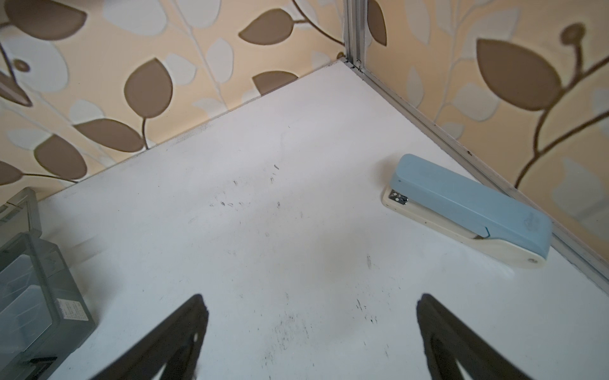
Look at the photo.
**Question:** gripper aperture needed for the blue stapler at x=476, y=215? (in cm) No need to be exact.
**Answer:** About 6 cm across.

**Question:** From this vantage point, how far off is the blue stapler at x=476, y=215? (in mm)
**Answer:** I'd say 201 mm.

